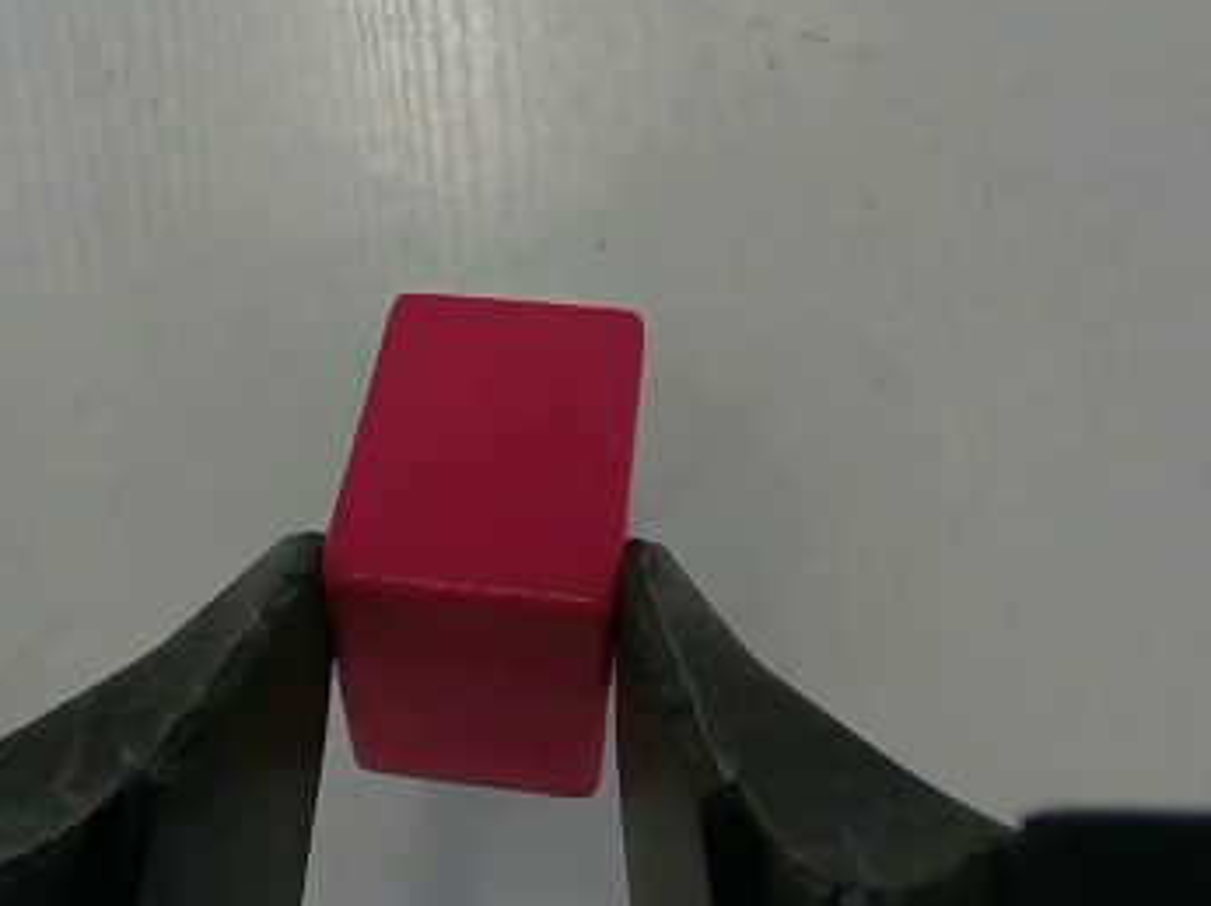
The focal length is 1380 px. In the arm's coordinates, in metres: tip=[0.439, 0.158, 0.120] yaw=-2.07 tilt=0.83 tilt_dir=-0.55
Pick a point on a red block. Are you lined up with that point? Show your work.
Red block: pixel (474, 547)
Going straight down, the gripper lands at: (470, 571)
Offset right in the picture ~ 0.000 m
Offset up in the picture ~ 0.004 m
Picture right, in the arm's axes = (cos(yaw), sin(yaw)) = (cos(-2.07), sin(-2.07)) = (-0.479, -0.878)
Picture up, in the arm's axes = (-sin(yaw), cos(yaw)) = (0.878, -0.479)
Move = offset right * picture right + offset up * picture up = 0.000 * (-0.479, -0.878) + 0.004 * (0.878, -0.479) = (0.004, -0.002) m
Target = tip + move = (0.439, 0.158) + (0.004, -0.002) = (0.443, 0.156) m
Length of the move = sqrt(0.004**2 + (-0.002)**2) = 0.004 m
Lined up (within 0.02 m)? 0.004 < 0.02, so yes
